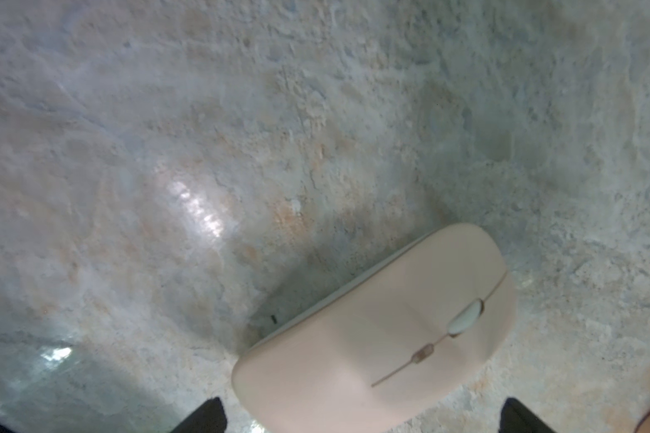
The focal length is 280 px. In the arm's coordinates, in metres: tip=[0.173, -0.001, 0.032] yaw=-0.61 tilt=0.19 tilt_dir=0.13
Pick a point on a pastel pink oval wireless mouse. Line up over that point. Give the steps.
Pastel pink oval wireless mouse: pixel (377, 341)
Where the gripper would land: (359, 395)
Offset right in the picture ≈ 0.006 m
Offset up in the picture ≈ 0.020 m
Picture right, in the arm's axes = (cos(yaw), sin(yaw)) = (cos(-0.61), sin(-0.61)) = (0.820, -0.573)
Picture up, in the arm's axes = (-sin(yaw), cos(yaw)) = (0.573, 0.820)
Move = offset right × picture right + offset up × picture up = 0.006 × (0.820, -0.573) + 0.020 × (0.573, 0.820) = (0.016, 0.013) m
Target = tip + move = (0.173, -0.001) + (0.016, 0.013) = (0.189, 0.012) m
Distance to move = √(0.016² + 0.013²) = 0.021 m
Lined up to begin with (within 0.02 m)? 0.021 ≥ 0.02, so no
